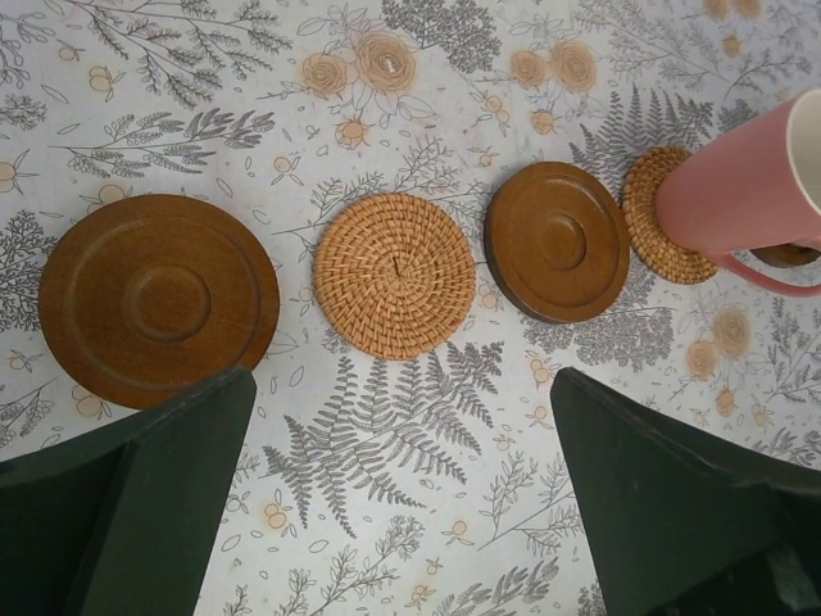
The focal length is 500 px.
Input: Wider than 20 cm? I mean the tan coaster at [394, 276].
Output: No
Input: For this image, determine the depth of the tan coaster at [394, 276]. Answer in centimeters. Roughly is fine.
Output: 29 cm
